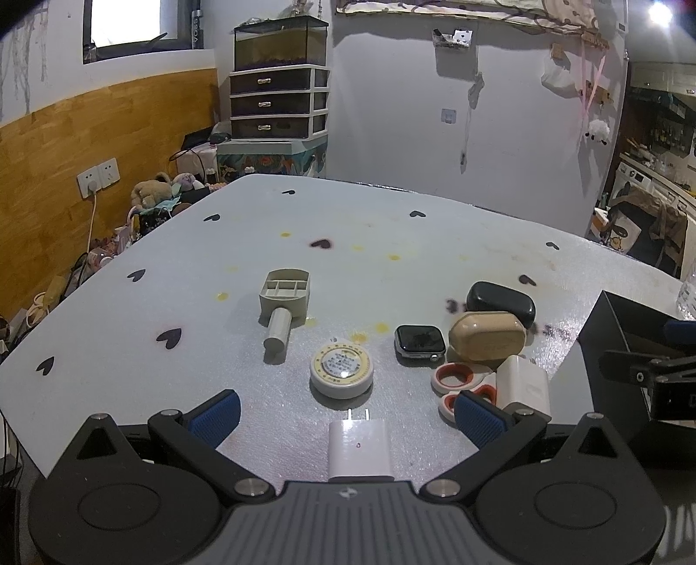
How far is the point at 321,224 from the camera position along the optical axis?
1.601 ft

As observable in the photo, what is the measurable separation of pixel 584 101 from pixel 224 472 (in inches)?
53.89

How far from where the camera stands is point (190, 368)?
0.884ft

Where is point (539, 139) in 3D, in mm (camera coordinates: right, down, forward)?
(704, -656, 906)

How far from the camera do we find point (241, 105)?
0.962 meters

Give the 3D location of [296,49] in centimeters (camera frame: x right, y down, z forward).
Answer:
(-17.0, -90.8, 81.1)

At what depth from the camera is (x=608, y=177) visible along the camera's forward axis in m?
0.946

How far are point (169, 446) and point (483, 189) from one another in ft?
4.271

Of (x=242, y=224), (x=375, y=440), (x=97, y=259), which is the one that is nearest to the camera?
(x=375, y=440)

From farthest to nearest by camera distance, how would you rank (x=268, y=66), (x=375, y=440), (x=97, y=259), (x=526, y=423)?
(x=268, y=66) → (x=97, y=259) → (x=375, y=440) → (x=526, y=423)

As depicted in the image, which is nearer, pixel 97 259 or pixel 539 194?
pixel 97 259

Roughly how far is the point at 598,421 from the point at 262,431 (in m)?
0.216

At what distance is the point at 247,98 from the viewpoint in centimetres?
93.8

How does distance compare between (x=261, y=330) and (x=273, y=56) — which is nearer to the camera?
(x=261, y=330)

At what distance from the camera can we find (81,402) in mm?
226

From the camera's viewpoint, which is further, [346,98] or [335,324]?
[346,98]

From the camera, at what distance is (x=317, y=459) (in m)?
0.215

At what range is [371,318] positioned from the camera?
0.329 m

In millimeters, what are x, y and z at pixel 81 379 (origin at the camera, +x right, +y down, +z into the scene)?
(-270, 63, 245)

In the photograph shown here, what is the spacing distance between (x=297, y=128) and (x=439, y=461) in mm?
1108

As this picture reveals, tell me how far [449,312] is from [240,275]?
0.811ft

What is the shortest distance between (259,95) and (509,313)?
1.117m

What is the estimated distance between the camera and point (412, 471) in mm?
208
